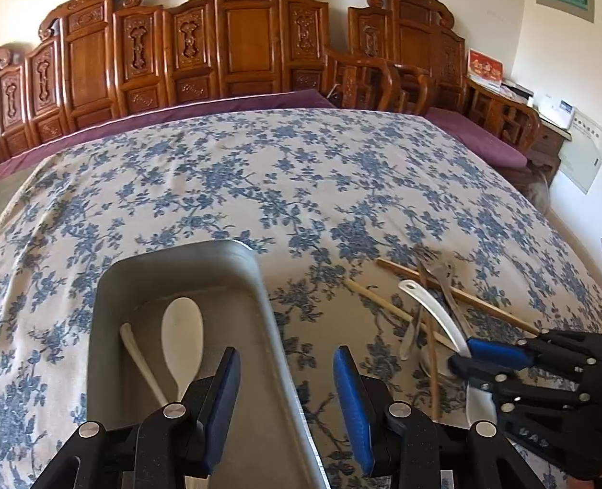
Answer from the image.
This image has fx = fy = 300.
1. Say the depth of pixel (167, 320). Measure in centimetres. Format: JSON
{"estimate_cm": 19.4}
2. In terms of depth, which comes first from the camera: pixel (477, 367) or pixel (452, 262)? Format: JSON
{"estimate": "pixel (477, 367)"}
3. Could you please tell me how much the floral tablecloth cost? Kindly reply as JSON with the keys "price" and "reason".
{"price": null, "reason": "The price of the tablecloth can't be told from the photo."}
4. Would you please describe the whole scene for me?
A table covered with a white cloth with a blue floral pattern holds a grey tray and a scattered group of utensils, including forks and chopsticks. Black gripper parts with blue pads are visible at the bottom and right of the view. Behind the table there is carved wooden seating with purple cushions against a pale wall.
5. Of pixel (499, 75) and pixel (411, 277), which has the smaller depth? Format: JSON
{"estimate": "pixel (411, 277)"}
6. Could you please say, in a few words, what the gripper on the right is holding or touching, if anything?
A white spoon.
7. The grey tray near (111, 286) closer than 10 cm to the lens? Format: JSON
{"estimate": false}
